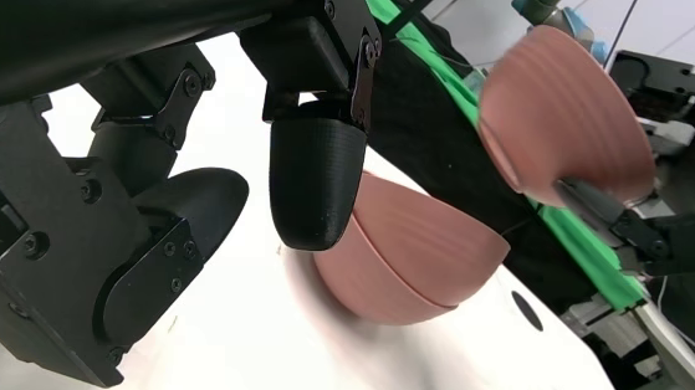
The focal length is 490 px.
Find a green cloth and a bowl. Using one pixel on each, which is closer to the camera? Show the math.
Green cloth: pixel (596, 257), depth ≈ 102.3 cm
Bowl: pixel (557, 121), depth ≈ 27.9 cm
Compare the depths: 27.9 < 102.3
Closer to the camera: bowl
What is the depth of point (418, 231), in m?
0.298
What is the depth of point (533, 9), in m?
1.309
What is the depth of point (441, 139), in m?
0.979
